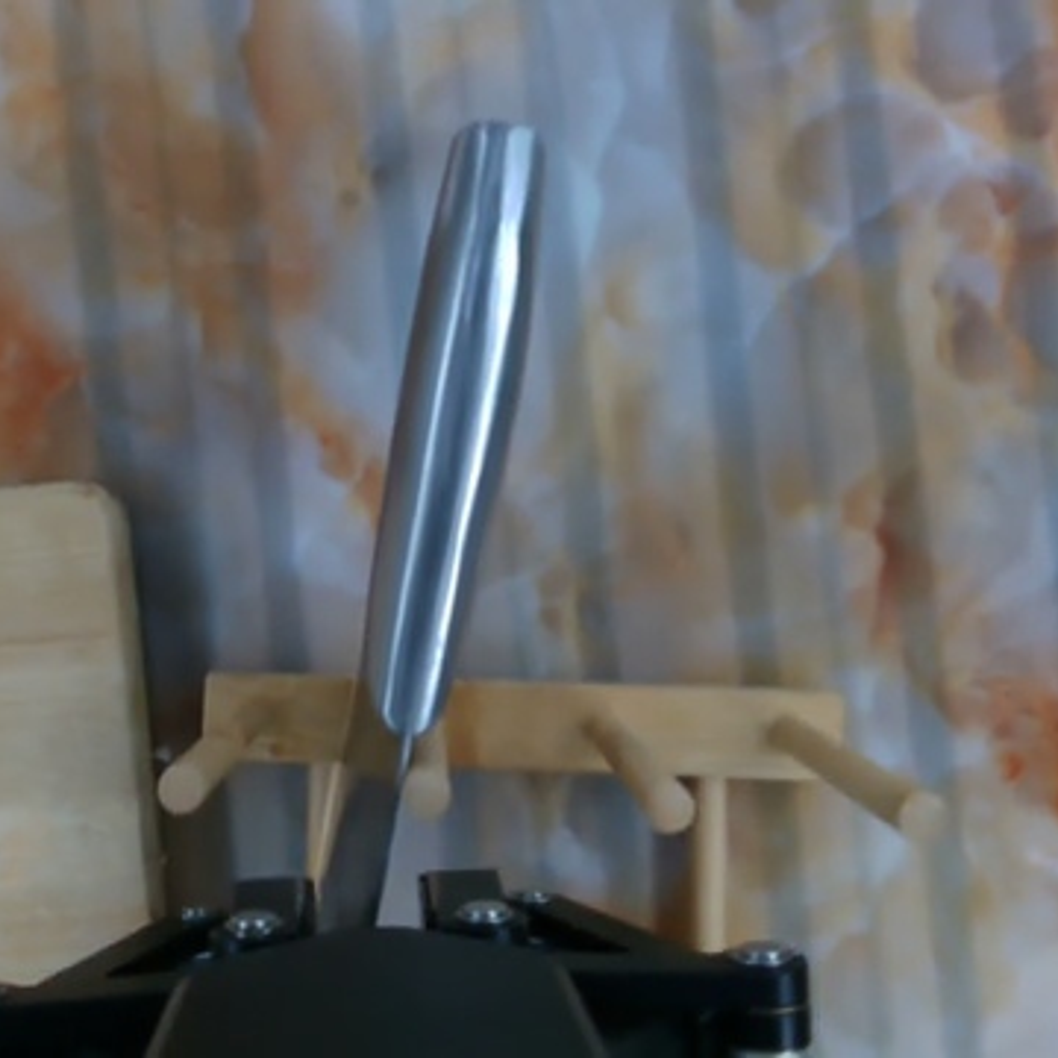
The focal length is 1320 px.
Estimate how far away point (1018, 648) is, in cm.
33.6
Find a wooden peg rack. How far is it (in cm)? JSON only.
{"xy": [601, 715], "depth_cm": 32.6}
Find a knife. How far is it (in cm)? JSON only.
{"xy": [465, 362], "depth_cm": 24.6}
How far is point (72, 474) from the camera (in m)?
0.348
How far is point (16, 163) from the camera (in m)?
0.350
